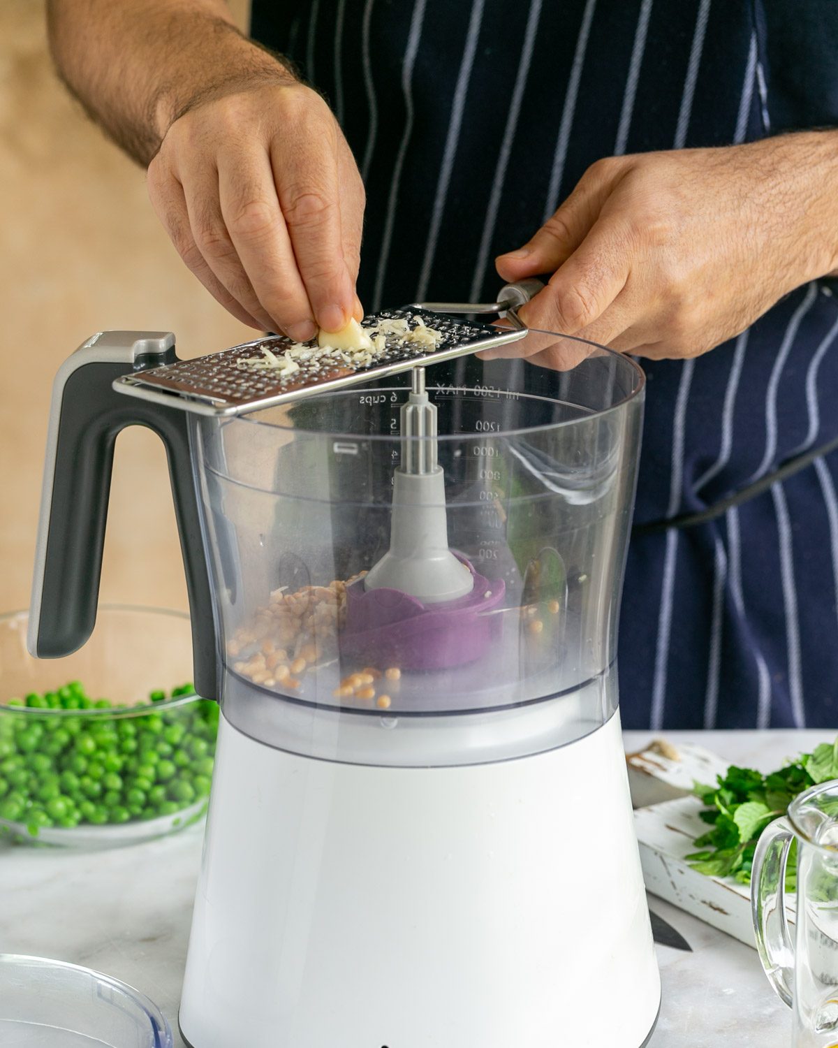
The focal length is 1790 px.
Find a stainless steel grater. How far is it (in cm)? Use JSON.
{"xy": [314, 369], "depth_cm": 73.6}
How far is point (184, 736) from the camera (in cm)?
96.6
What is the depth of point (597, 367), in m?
0.806
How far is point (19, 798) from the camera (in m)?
0.927
